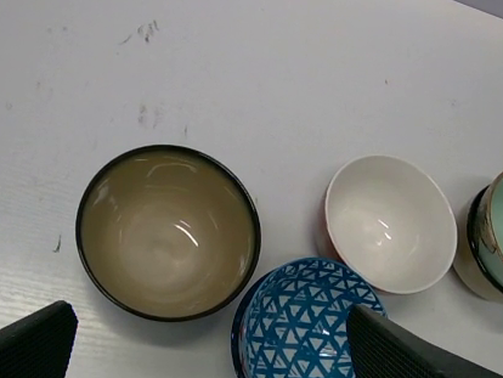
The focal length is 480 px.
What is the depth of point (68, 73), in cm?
39.7
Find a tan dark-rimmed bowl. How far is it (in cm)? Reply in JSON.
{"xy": [169, 233], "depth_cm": 36.5}
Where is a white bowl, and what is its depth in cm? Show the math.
Pixel: (390, 225)
Opposite edges: (330, 181), (449, 265)
Apparent size = sqrt((449 - 330)**2 + (265 - 181)**2) = 146 px
Physical size ~ 11.5 cm
Distance = focal length * physical size / apparent size = 480 * 11.5 / 146 = 37.8 cm
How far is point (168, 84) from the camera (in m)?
0.42
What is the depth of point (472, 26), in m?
0.54
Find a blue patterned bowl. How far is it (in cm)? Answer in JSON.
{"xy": [290, 340], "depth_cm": 36.4}
